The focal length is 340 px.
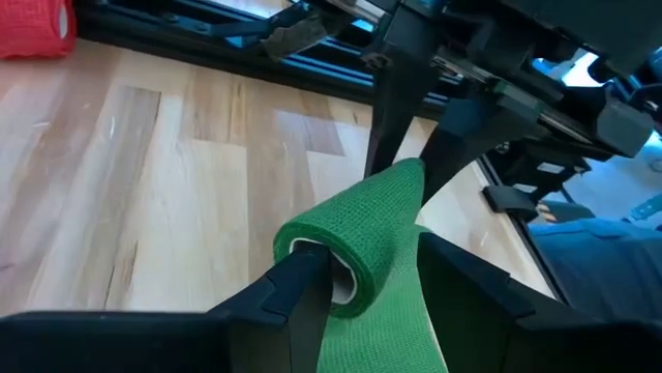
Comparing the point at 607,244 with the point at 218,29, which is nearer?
the point at 218,29

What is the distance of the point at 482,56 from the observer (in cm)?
14.7

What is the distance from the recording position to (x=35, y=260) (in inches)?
5.66

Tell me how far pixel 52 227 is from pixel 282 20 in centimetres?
20.7

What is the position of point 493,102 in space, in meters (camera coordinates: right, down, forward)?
(0.078, -0.043, 0.163)

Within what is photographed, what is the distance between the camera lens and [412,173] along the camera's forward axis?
163 mm

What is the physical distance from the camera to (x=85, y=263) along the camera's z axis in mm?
151

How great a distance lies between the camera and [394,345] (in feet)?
0.59

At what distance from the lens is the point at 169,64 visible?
25.7 cm

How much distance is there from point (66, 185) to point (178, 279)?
3.01 inches

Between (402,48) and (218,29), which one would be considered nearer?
(402,48)

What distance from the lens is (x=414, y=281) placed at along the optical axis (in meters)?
0.21

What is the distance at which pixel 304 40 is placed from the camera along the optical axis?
0.27 metres

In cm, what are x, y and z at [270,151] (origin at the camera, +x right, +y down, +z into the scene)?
(-4.6, -2.8, 24.1)

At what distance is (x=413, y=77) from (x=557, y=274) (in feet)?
0.75

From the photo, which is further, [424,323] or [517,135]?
[424,323]

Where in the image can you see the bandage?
[364,226]

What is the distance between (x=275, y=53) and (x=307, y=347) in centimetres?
25.2
